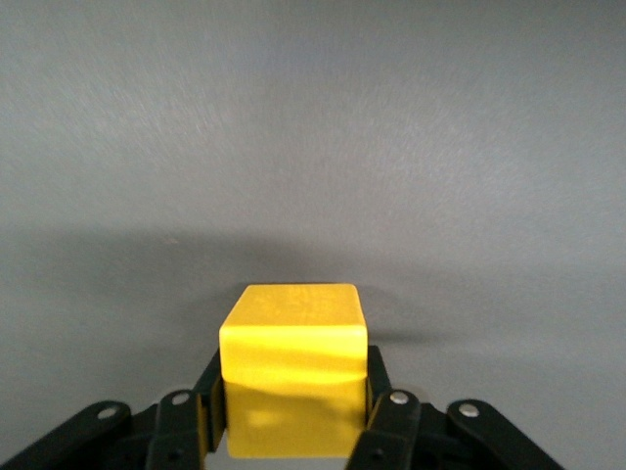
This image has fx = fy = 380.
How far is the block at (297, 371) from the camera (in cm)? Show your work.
Actual size ≈ 4.8 cm
Endpoints: (221, 371), (367, 371)
Size in pixels = 367 - 221 = 146 px
Depth = focal length · actual size / size in pixels = 380 · 4.8 / 146 = 12.5 cm
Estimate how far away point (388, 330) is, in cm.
19.0
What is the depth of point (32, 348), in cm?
18.7
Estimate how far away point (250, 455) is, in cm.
12.8
